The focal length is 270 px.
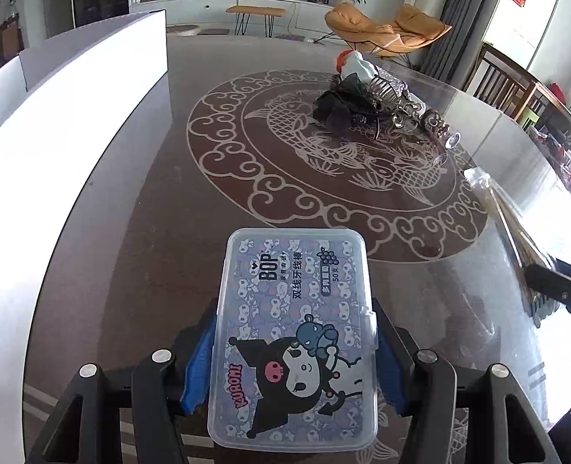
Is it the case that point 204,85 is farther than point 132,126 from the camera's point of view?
Yes

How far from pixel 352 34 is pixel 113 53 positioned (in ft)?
5.774

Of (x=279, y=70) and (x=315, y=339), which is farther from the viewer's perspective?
(x=279, y=70)

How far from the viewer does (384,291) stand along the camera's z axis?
0.168 meters

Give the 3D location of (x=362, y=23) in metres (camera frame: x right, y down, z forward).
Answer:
(0.573, -1.601, 1.542)

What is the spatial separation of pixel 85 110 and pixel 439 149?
1.252ft

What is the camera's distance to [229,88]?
29.2 centimetres

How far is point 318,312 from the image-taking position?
0.321 ft

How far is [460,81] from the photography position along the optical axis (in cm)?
186.2

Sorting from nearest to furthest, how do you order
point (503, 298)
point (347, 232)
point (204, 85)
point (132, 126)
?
point (347, 232) → point (503, 298) → point (132, 126) → point (204, 85)

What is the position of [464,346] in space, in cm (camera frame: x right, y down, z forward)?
(12.9, 8.3, 15.0)

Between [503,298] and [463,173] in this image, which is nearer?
[503,298]

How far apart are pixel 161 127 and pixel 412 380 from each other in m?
0.275

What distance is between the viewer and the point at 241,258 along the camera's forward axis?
11.2 cm

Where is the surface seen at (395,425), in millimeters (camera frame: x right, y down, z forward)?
(64, 114, 119)

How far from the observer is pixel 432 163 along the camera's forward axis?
0.265m

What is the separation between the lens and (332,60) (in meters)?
0.419

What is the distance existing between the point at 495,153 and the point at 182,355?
51.1 cm

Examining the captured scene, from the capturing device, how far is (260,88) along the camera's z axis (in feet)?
0.989

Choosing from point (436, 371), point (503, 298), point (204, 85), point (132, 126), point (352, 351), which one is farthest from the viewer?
point (204, 85)

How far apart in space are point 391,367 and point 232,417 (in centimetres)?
5.9

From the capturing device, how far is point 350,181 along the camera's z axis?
0.221 meters

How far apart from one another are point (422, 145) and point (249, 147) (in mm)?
207
